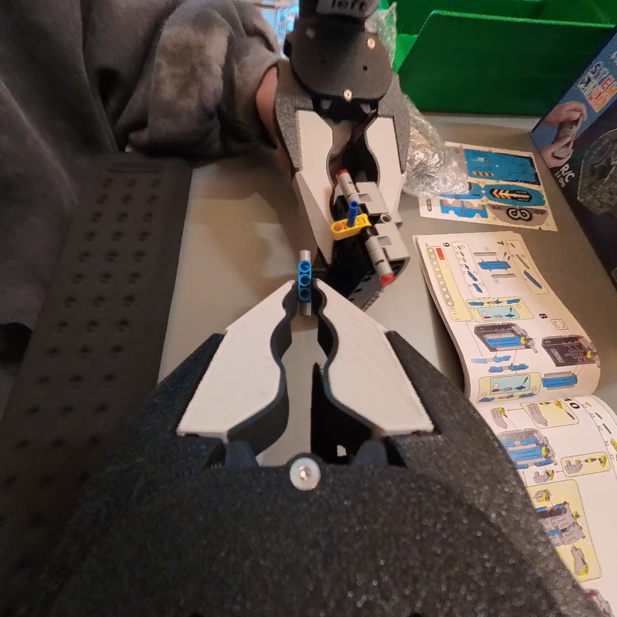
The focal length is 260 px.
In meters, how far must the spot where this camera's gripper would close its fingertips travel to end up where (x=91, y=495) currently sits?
0.121

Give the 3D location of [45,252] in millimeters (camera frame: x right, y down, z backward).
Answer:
(-241, -51, -237)

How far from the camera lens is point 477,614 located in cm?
3.6

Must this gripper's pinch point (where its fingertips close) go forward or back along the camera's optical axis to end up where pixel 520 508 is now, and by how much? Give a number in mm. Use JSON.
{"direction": "back", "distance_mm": 102}

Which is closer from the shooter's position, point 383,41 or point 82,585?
point 82,585

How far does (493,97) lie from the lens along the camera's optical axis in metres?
0.352

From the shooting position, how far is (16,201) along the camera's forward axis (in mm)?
210

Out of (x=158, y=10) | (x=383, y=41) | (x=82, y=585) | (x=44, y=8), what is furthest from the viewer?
(x=383, y=41)

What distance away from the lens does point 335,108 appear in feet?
0.601

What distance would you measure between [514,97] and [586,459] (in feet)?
1.441

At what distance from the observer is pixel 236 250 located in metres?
0.267

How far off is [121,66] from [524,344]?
0.462 m

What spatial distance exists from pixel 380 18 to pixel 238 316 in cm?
39.4

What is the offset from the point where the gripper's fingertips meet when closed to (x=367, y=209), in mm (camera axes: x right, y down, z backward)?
(36, -44, -3)

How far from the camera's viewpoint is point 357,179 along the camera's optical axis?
0.686 feet

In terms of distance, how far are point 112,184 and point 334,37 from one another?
235 millimetres

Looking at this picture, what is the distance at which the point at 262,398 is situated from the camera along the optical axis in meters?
0.071

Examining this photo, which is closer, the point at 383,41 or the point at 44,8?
the point at 44,8

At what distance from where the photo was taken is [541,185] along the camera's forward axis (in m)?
0.335

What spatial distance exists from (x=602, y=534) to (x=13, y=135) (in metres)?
0.533

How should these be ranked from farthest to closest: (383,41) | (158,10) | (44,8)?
1. (383,41)
2. (158,10)
3. (44,8)

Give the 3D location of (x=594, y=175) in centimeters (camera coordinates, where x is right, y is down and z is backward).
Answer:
(32.6, -15.1, -29.5)

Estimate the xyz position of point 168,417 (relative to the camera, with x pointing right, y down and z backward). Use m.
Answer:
(-0.036, 0.028, -0.066)

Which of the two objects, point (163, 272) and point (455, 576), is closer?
point (455, 576)

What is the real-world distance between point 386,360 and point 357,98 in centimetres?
18.5

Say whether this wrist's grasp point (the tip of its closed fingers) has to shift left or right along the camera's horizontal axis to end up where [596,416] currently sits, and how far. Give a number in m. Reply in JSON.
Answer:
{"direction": "right", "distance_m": 0.248}

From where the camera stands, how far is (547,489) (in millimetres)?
200
